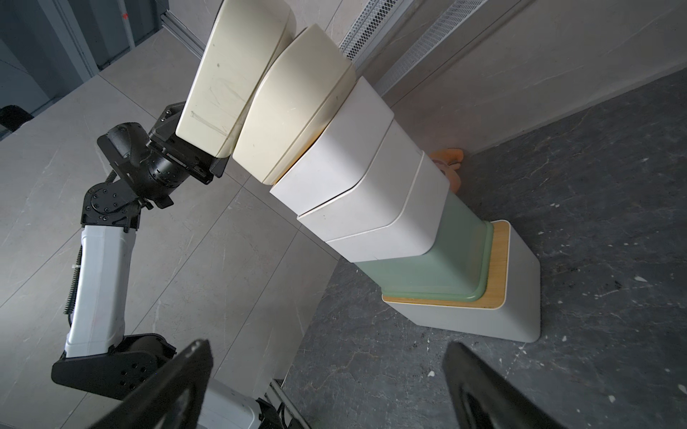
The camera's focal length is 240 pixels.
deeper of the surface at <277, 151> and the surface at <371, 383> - the surface at <371, 383>
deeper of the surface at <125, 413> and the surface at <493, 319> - the surface at <493, 319>
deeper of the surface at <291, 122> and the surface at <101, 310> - the surface at <101, 310>
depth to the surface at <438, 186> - 12.3 in
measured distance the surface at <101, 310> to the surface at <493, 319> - 21.5 in
